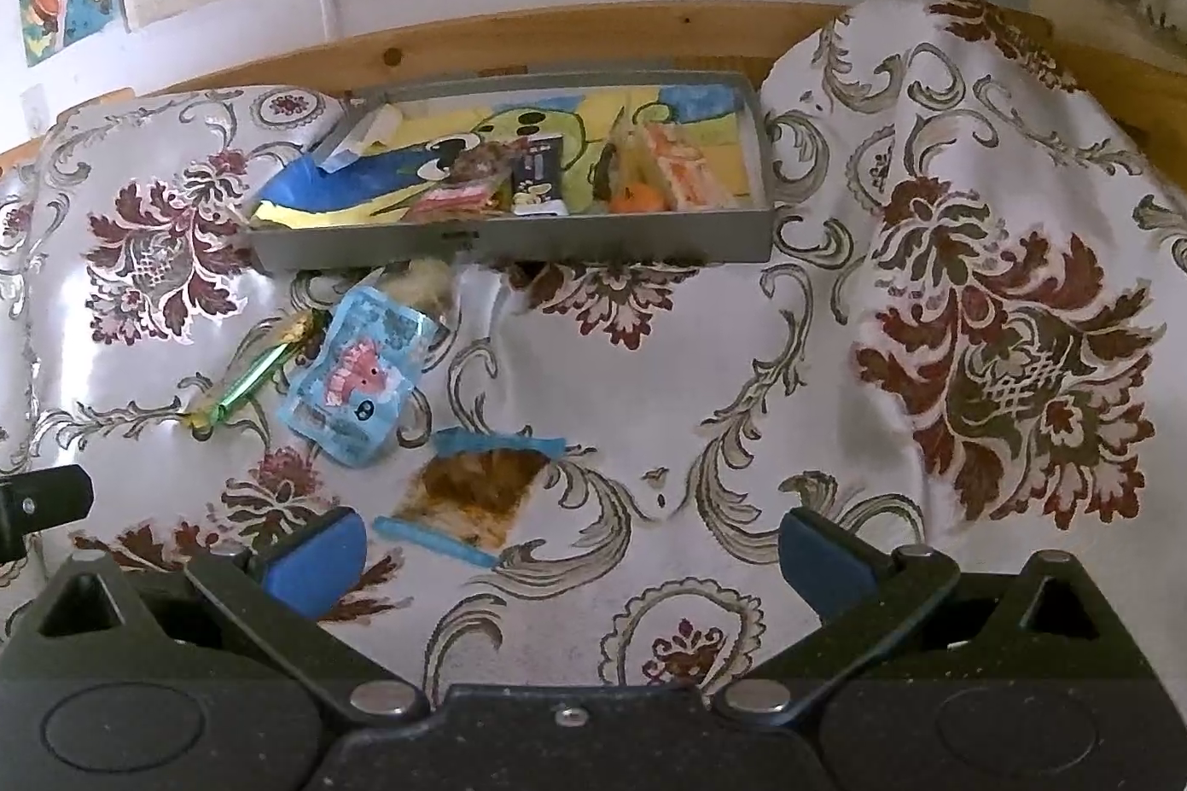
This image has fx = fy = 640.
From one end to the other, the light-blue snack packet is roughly 3.5 in.
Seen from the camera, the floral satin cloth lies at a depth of 9.3 in.
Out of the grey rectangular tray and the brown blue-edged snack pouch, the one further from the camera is the grey rectangular tray.
